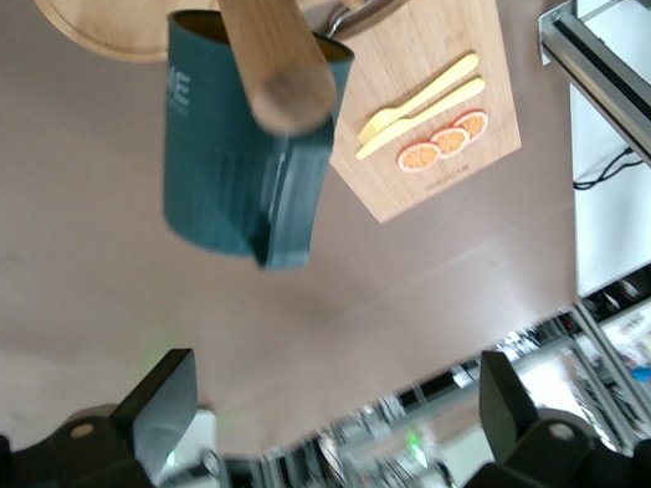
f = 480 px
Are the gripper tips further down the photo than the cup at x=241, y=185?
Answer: Yes
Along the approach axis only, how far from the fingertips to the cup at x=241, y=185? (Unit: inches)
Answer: 1.3in
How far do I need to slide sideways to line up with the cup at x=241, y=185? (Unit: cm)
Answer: Left 4.0cm
